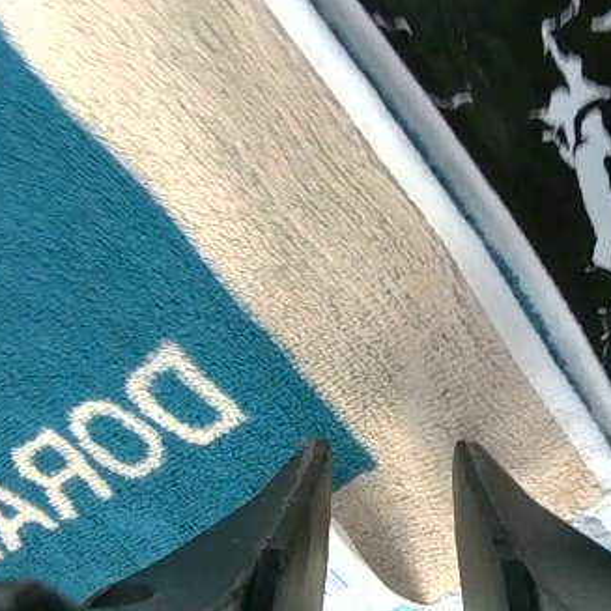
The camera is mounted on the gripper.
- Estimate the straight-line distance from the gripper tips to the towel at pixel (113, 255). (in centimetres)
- 7.8 centimetres
